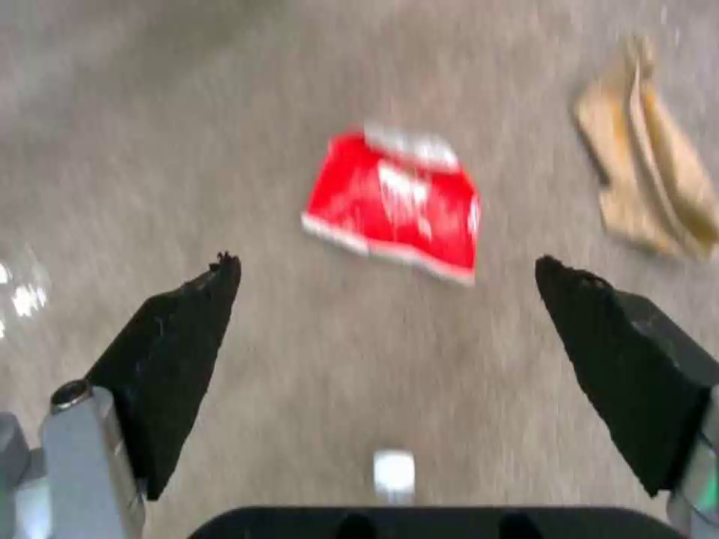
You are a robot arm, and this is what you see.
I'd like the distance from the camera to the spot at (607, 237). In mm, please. 389 mm.
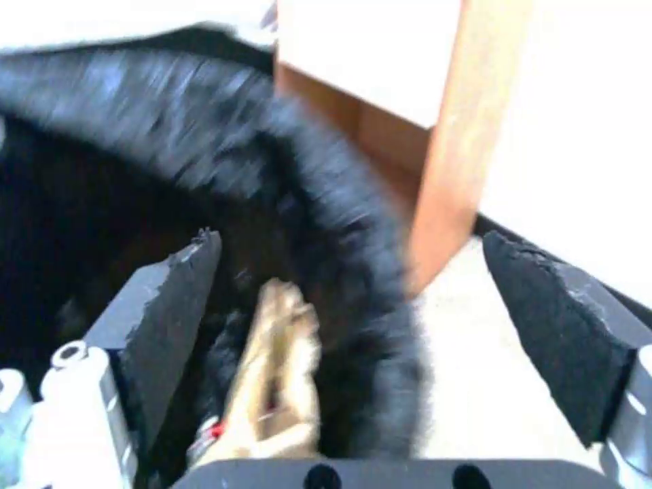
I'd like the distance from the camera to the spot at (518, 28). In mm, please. 573 mm.
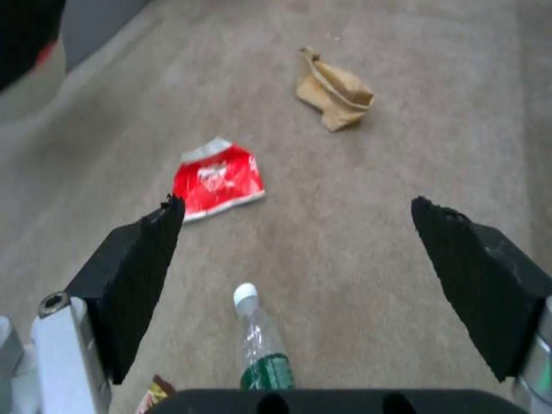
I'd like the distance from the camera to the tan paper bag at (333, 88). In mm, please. 544 mm.
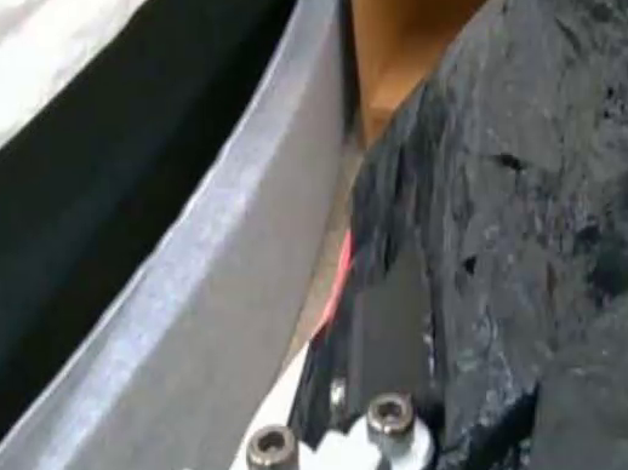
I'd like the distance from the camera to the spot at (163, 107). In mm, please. 514 mm.
